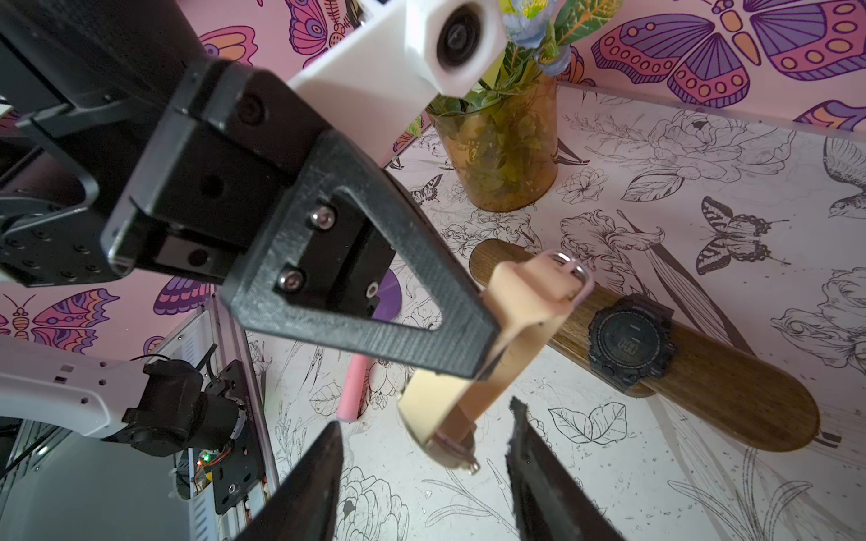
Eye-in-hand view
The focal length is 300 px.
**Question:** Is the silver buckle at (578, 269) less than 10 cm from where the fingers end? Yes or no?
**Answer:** Yes

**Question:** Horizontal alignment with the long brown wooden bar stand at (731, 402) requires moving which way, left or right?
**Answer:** Right

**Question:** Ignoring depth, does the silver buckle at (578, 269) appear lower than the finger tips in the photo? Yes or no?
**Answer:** No

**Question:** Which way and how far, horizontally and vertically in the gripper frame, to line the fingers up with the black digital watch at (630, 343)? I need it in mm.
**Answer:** Right 147 mm / down 57 mm

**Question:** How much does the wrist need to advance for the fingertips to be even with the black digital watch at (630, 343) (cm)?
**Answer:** Approximately 11.1 cm

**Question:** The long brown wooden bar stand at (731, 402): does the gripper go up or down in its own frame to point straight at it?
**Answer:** Down

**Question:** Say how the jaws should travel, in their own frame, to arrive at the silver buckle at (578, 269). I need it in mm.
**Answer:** Right 47 mm / up 44 mm / forward 23 mm

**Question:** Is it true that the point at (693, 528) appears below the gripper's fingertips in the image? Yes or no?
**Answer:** Yes

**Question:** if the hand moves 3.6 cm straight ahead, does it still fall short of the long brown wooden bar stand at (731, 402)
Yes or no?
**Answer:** Yes

